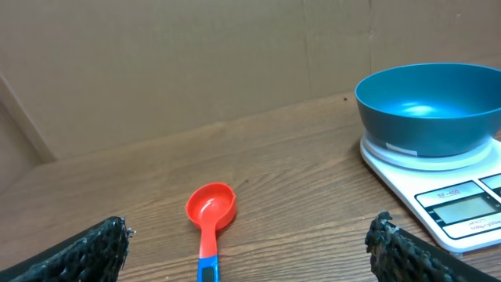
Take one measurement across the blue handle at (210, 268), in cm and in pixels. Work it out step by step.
Real size ≈ 2.1 cm
Opposite edges: (198, 268), (218, 268)
Size in pixels = 218 - 198 = 20 px
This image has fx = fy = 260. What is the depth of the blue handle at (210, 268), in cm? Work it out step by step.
Distance = focal length * real size / size in pixels = 260 * 2.1 / 20 = 27.3 cm
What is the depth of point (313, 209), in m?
0.32
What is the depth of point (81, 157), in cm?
62.5
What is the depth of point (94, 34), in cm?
51.1
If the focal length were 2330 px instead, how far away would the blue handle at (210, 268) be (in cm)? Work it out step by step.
Distance = focal length * real size / size in pixels = 2330 * 2.1 / 20 = 244.7 cm
